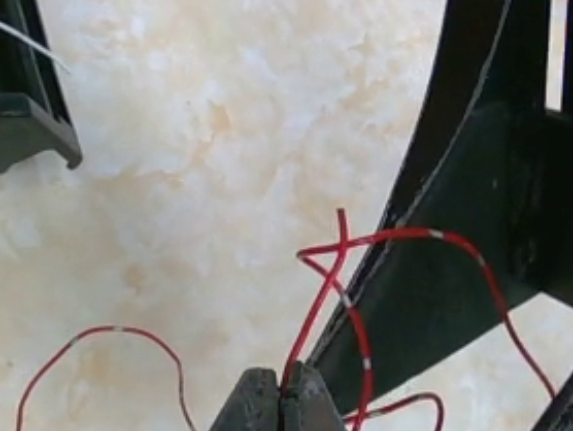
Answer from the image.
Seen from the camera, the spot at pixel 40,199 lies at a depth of 0.38 m.
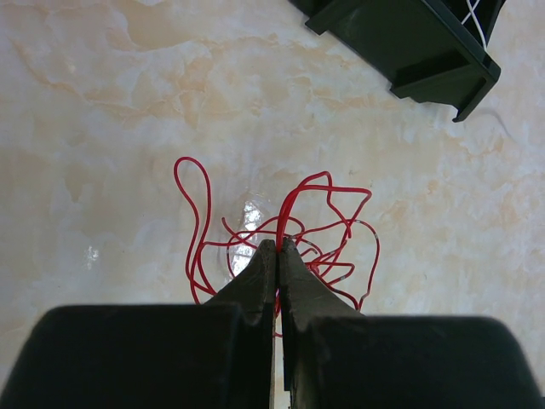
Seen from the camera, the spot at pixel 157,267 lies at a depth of 0.20 m.
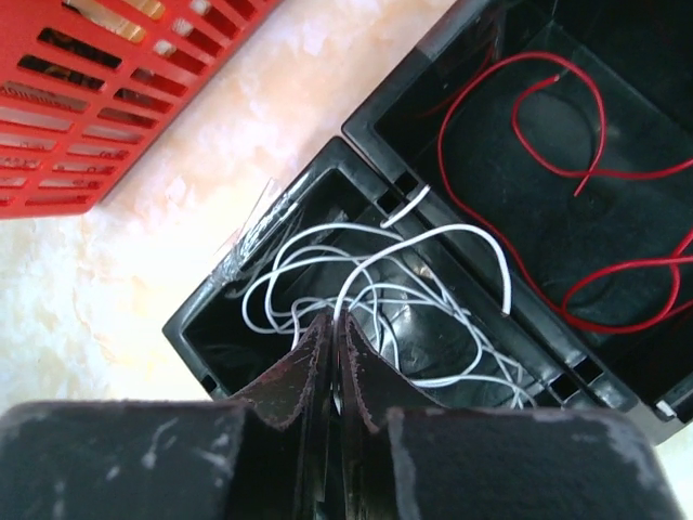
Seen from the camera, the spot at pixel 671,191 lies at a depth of 0.20 m.
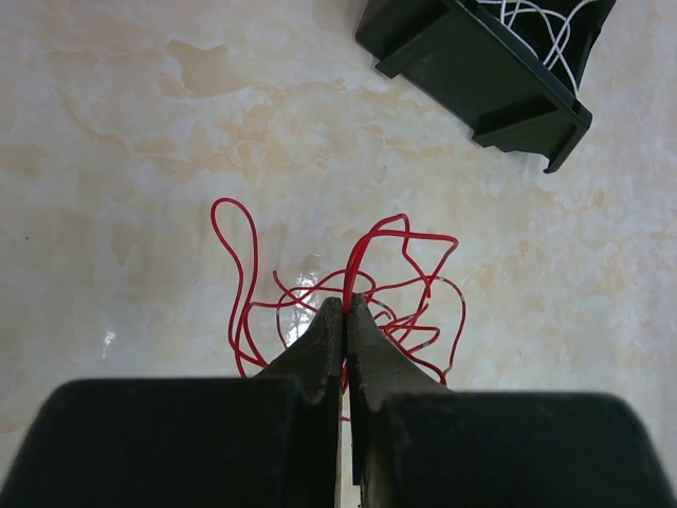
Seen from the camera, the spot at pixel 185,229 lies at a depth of 0.21 m.
